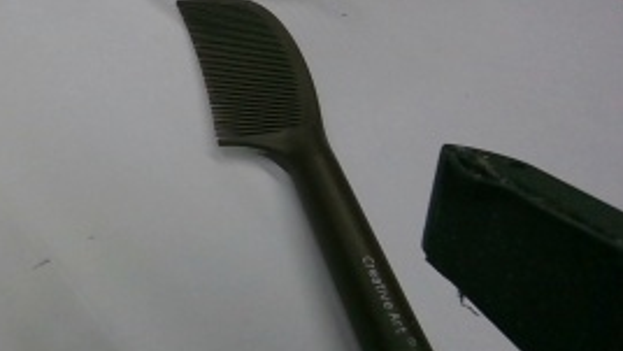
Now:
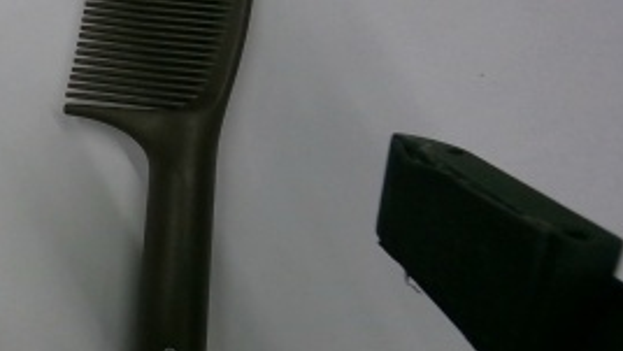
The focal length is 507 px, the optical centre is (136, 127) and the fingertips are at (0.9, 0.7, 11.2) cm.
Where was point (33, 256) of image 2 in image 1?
[225, 247]
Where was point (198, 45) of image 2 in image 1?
[286, 92]
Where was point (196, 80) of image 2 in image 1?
[294, 108]
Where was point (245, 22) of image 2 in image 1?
[310, 80]
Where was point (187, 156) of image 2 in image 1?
[312, 149]
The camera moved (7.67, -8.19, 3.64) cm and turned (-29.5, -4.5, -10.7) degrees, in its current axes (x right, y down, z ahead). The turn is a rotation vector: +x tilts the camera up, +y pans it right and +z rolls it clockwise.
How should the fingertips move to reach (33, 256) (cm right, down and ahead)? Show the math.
Match in image 1: (225, 247)
Lens distortion: small
With the camera's turn undone = (225, 247) rotated by (29.5, 4.5, 10.7) degrees = (268, 0)
Parallax in y = 0 - 256 = -256 px
Pixels from centre = 0 - 127 = -127 px
Depth = (focal length * move down - pixels from centre * move ahead) / parallax = (507 * (-8.19) - (-127) * 3.64) / (-256) = (-4152.33 - (-462.28)) / (-256) = -3690.05 / (-256) = 14.4 cm
Right of the camera = (x - centre x) * depth / focal length = (33 - 136) * 14.4 / 507 = -2.9 cm
Down from the camera = (y - centre y) * depth / focal length = (256 - 127) * 14.4 / 507 = 3.7 cm
Offset = (right, down, depth) - fingertips = (-2.9, 3.7, 14.4) - (0.9, 0.7, 11.2) = (-3.8, 3.0, 3.2) cm
If I closed now, would that point be between the fingertips? no
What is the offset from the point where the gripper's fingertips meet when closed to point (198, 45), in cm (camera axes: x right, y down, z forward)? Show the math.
Match in image 1: (286, 92)
Lens distortion: small
With the camera's turn undone = (286, 92) rotated by (29.5, 4.5, 10.7) degrees = (395, -169)
Parallax in y = -169 - 45 = -214 px
Pixels from centre = -169 - 127 = -296 px
Depth = (focal length * move down - pixels from centre * move ahead) / parallax = (507 * (-8.19) - (-296) * 3.64) / (-214) = (-4152.33 - (-1077.44)) / (-214) = -3074.89 / (-214) = 14.4 cm
Right of the camera = (x - centre x) * depth / focal length = (198 - 136) * 14.4 / 507 = 1.8 cm
Down from the camera = (y - centre y) * depth / focal length = (45 - 127) * 14.4 / 507 = -2.3 cm
Offset = (right, down, depth) - fingertips = (1.8, -2.3, 14.4) - (0.9, 0.7, 11.2) = (0.9, -3.0, 3.2) cm
If I closed now, would that point be between the fingertips? no
